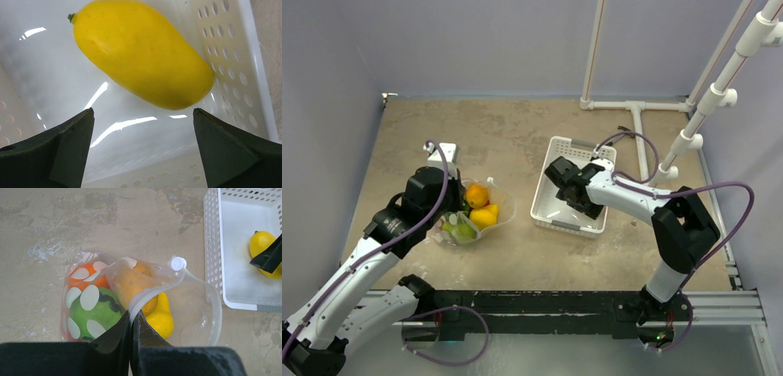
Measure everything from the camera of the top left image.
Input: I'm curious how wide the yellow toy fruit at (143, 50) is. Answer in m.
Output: Close to 0.060 meters.
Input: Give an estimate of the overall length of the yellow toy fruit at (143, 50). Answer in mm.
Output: 107 millimeters end to end.
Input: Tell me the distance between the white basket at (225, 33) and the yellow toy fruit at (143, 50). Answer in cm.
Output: Around 5.3 centimeters.
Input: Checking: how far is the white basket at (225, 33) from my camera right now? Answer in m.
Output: Looks like 0.119 meters.
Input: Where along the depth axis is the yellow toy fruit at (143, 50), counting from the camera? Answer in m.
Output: Roughly 0.129 meters.
